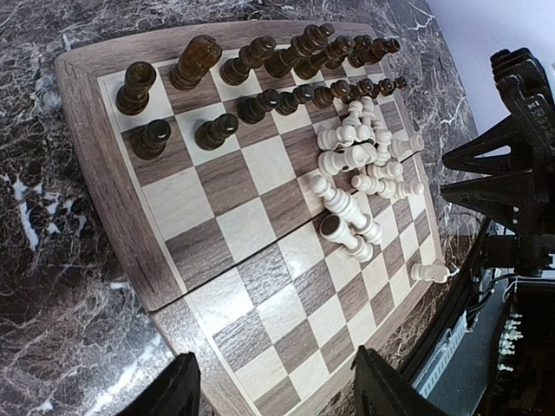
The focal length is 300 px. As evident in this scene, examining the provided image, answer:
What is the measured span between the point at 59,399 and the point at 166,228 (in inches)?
5.07

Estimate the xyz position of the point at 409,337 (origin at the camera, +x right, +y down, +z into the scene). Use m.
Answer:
(0.168, 0.155, 0.309)

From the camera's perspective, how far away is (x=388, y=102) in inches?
10.15

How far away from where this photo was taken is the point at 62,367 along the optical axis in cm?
12.5

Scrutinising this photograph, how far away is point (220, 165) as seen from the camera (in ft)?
0.529

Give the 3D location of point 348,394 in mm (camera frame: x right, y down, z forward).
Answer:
(77, 184, 249)

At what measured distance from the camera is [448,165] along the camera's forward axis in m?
0.211

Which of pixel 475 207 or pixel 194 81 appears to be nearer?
pixel 194 81

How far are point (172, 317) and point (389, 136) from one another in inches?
7.52

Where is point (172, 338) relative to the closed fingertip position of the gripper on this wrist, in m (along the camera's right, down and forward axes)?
(-0.054, 0.013, 0.048)

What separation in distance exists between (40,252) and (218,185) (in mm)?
107

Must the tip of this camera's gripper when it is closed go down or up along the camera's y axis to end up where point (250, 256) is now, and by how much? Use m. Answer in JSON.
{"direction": "up", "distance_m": 0.027}

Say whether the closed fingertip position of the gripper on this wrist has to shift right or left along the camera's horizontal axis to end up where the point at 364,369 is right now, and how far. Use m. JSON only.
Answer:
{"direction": "right", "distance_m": 0.025}

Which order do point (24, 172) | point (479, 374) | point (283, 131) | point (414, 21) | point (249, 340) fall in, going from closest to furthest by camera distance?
point (24, 172)
point (249, 340)
point (283, 131)
point (414, 21)
point (479, 374)

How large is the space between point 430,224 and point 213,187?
24.5 cm

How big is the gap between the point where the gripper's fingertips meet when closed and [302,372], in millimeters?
113

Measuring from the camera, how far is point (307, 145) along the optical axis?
0.197 meters

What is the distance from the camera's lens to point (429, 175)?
0.347m

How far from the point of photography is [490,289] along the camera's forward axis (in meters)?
0.459

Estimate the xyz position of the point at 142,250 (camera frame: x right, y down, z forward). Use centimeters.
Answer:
(-6.2, 2.0, 13.6)

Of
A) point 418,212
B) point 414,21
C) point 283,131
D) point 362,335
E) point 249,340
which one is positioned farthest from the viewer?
point 414,21

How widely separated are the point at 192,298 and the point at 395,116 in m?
0.242

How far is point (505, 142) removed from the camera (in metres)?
0.165

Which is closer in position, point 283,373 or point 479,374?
point 283,373

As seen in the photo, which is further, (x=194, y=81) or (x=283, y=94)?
(x=283, y=94)

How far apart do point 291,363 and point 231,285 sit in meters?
0.074

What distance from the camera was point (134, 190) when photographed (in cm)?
13.5
